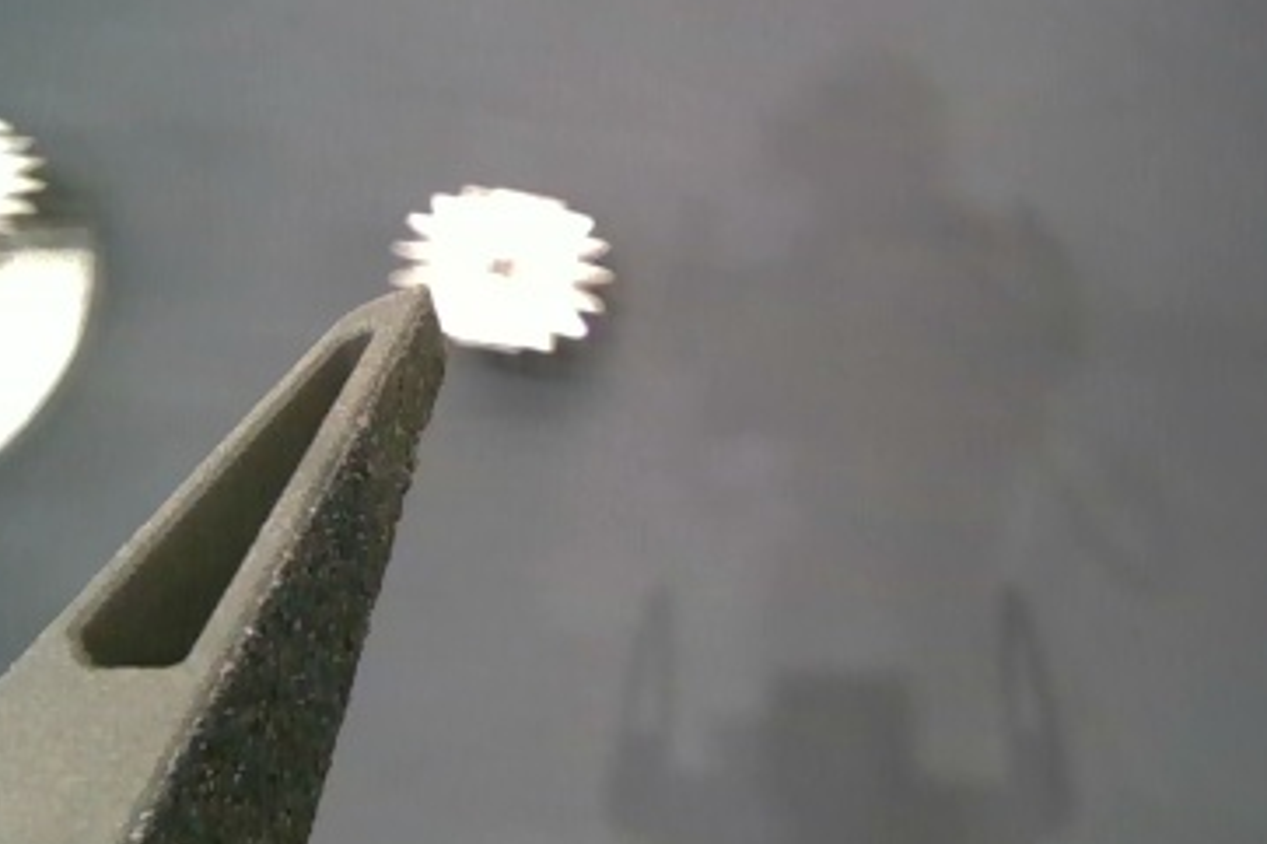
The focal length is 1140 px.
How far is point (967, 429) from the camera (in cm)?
35.5
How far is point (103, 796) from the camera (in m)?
0.068
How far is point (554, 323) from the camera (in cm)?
33.3
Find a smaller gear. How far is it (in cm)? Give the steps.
Pixel: (505, 250)
Endpoints: (493, 349), (513, 189)
Apparent size = √((513 - 493)² + (349 - 189)²) = 161 px
Real size ≈ 4.9 cm
Distance from the camera = focal length · real size / apparent size = 1140 · 4.9 / 161 = 34.7 cm
